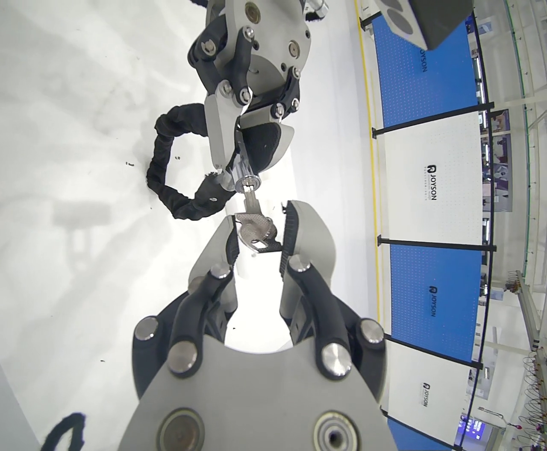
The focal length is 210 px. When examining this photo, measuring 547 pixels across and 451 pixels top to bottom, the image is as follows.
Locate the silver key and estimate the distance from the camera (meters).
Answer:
(255, 231), 0.126 meters

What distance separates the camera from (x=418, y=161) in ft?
8.58

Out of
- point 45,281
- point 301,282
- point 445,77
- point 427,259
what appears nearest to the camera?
point 301,282

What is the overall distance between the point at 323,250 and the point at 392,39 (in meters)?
3.61

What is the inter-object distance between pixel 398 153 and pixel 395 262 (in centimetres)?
160.1

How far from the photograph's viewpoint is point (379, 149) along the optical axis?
9.670 feet

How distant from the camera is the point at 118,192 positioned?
1.064ft

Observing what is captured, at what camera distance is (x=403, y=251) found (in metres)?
2.87

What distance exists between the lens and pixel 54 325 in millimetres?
268

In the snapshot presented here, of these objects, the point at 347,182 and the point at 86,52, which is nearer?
the point at 86,52

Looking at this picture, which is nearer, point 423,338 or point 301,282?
point 301,282

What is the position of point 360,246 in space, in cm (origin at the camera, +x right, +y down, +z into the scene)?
(113.6, 37.4, 239.2)

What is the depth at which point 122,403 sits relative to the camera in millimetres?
319

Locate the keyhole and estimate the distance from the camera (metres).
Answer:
[247,183], 0.143 metres

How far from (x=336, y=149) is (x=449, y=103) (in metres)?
1.60

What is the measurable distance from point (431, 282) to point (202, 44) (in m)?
3.56

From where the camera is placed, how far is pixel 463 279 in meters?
2.36

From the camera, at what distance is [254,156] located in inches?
6.14

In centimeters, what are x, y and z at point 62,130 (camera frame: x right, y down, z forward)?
(-28.7, -11.9, 27.3)
